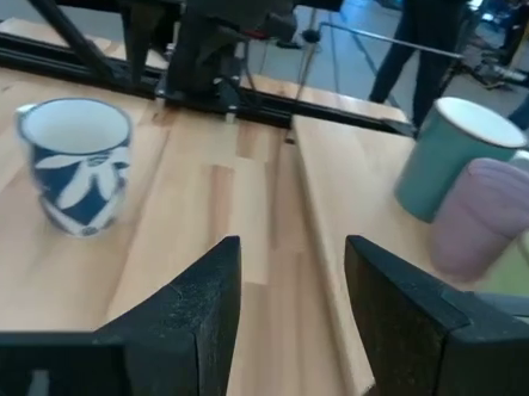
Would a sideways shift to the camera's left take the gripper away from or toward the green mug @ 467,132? Away from
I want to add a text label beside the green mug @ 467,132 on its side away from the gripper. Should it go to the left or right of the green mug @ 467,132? Right
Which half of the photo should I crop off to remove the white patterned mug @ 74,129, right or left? Left
